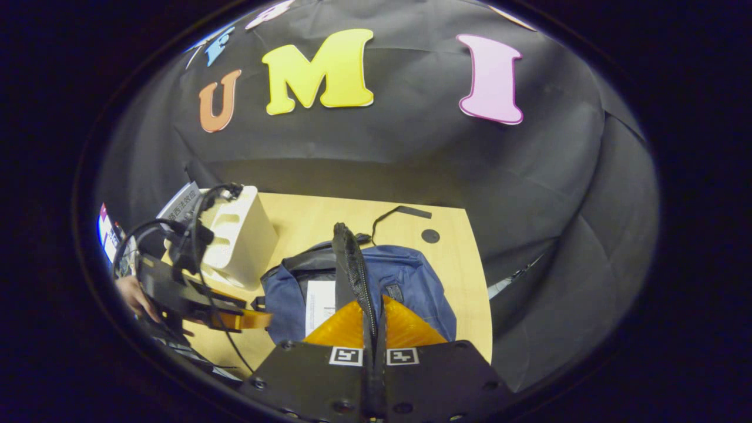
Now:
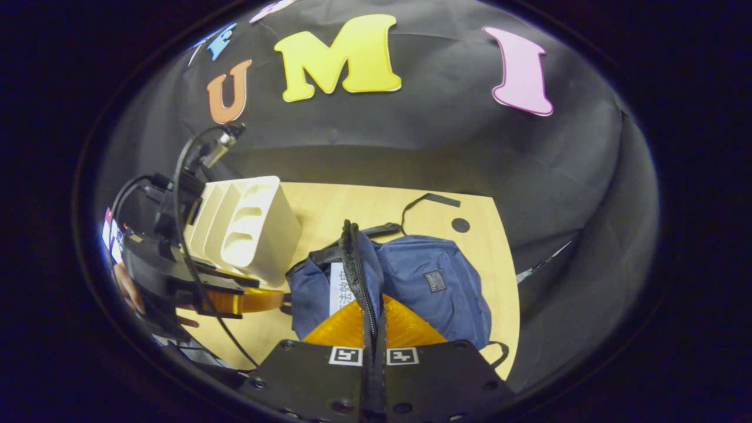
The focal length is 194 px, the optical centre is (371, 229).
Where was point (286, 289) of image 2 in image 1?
[261, 292]
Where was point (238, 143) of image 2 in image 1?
[223, 152]
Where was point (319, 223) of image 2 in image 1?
[295, 233]
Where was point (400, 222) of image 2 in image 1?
[371, 233]
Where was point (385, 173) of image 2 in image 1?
[358, 186]
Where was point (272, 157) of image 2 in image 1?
[252, 168]
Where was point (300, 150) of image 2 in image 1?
[280, 162]
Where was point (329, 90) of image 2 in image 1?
[308, 105]
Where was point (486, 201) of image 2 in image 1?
[457, 213]
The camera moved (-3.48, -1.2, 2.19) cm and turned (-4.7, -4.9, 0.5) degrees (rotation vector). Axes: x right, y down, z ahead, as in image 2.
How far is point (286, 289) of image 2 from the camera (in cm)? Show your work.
Same point in image 1: (261, 292)
Lens distortion: too large to triangulate
Estimated depth ~ 42.0 cm
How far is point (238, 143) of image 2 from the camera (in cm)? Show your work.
Same point in image 1: (223, 152)
Lens distortion: too large to triangulate
Estimated depth ~ 57.6 cm
